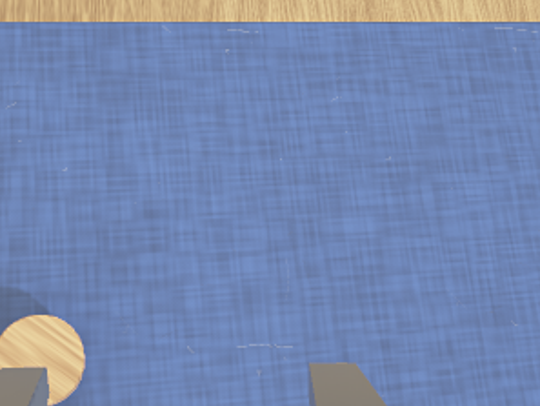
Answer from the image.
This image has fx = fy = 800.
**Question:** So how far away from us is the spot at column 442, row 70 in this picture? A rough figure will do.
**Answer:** 18 inches.

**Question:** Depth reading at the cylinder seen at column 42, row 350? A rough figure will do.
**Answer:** 13 inches.

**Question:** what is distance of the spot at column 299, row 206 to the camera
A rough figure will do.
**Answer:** 16 inches.

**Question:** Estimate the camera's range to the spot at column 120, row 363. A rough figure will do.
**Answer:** 14 inches.

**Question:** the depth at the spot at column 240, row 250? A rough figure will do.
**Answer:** 15 inches.

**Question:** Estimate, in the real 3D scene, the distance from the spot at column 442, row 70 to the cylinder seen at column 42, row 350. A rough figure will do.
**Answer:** 10 inches.

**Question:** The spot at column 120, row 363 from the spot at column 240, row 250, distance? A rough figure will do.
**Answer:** 3 inches.

